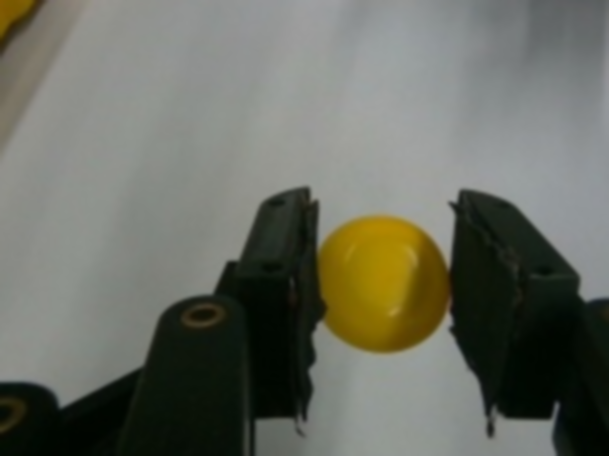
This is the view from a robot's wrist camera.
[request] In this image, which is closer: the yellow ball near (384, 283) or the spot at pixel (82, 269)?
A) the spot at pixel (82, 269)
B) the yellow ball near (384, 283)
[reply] B
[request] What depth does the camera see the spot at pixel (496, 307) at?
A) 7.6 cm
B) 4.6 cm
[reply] A
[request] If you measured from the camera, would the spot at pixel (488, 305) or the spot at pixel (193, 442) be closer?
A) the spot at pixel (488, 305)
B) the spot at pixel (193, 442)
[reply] B
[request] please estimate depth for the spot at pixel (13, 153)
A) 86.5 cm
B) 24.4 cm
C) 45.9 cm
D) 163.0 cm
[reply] B
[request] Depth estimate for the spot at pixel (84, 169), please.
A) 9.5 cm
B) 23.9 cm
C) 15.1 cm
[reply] B
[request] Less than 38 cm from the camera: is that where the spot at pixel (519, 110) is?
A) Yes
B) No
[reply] A
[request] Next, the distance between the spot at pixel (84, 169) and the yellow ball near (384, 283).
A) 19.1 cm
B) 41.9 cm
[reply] A
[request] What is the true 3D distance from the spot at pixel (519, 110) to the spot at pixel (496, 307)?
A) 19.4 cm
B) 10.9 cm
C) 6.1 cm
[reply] A
